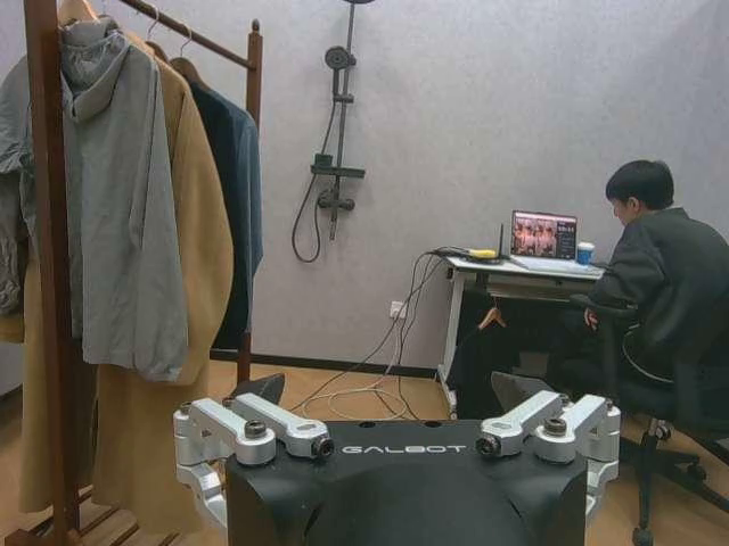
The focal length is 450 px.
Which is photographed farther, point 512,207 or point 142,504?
point 512,207

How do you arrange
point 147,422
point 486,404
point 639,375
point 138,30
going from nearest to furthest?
point 147,422 < point 639,375 < point 486,404 < point 138,30

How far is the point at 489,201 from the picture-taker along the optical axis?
2.417 meters

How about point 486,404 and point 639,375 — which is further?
point 486,404

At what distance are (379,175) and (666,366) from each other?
1.545m

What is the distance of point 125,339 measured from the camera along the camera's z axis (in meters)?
0.935

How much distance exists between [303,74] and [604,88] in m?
1.556

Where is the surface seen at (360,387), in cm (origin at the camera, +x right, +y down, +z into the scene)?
(-3.4, 57.0, 239.5)

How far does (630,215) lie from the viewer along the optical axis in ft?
5.420

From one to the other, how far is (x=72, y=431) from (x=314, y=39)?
2041 mm

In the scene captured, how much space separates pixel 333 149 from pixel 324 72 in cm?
38.8

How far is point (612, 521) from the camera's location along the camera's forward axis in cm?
157.5

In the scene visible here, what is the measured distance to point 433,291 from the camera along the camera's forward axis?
2496 millimetres

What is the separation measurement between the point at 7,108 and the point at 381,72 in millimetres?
1725

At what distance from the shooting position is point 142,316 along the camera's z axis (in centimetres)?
88.6

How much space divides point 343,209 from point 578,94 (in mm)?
1360

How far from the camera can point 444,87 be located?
2.305 m

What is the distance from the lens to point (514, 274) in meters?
1.959

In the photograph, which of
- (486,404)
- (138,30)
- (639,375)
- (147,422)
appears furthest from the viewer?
(138,30)

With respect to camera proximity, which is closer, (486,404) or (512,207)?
(486,404)

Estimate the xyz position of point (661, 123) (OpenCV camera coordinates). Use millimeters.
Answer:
(1551, -830, 2346)

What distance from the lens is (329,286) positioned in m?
2.494

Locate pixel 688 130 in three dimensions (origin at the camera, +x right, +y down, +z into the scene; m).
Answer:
(1.696, -0.794, 2.348)
